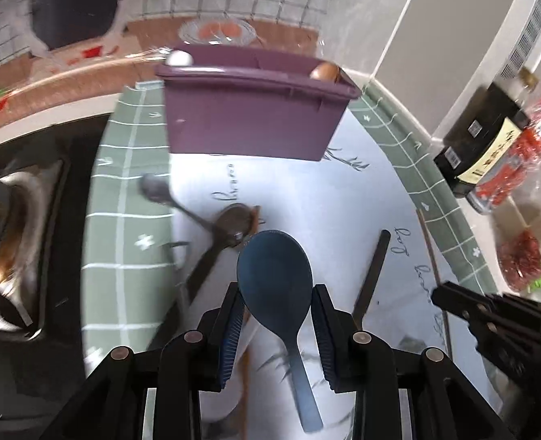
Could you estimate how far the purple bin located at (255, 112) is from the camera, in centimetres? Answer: Approx. 22.6 centimetres
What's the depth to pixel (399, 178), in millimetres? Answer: Approx. 322 millimetres
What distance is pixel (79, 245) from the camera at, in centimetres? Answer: Approx. 16.9 centimetres
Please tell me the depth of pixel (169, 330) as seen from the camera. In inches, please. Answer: Approx. 6.2 inches
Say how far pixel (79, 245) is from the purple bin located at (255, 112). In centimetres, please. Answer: Approx. 20.5 centimetres
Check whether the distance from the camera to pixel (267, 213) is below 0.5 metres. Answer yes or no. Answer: Yes
